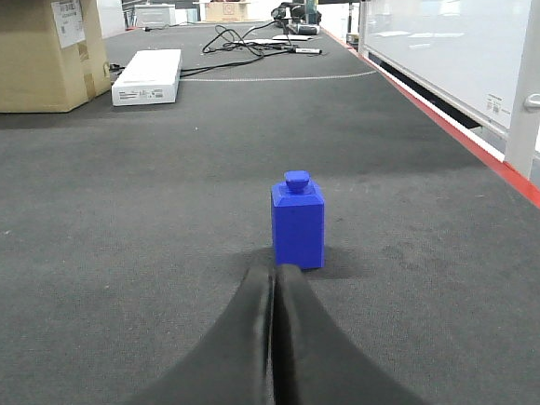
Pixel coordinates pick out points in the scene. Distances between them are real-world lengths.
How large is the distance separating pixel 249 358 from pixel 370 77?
4.247 ft

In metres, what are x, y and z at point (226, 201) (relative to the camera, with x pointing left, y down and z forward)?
(0.056, -0.001, 0.596)

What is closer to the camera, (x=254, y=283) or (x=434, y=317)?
(x=254, y=283)

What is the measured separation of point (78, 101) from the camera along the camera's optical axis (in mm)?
1063

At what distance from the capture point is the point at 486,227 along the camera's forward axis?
512 mm

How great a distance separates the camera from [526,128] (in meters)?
0.65

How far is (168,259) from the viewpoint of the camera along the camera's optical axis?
0.47 metres

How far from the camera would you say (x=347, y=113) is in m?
0.97

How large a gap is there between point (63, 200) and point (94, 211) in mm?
64

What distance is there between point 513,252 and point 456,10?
585mm

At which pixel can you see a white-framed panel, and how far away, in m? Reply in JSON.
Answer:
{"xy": [451, 43], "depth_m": 0.903}

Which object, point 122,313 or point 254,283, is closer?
point 254,283

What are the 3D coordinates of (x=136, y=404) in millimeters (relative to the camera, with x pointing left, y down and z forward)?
(20, 30, 69)

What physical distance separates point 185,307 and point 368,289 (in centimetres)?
16.3

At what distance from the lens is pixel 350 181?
25.31 inches

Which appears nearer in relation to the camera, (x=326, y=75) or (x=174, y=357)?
(x=174, y=357)

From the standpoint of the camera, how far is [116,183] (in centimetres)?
66.0

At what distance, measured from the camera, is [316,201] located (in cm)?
41.9
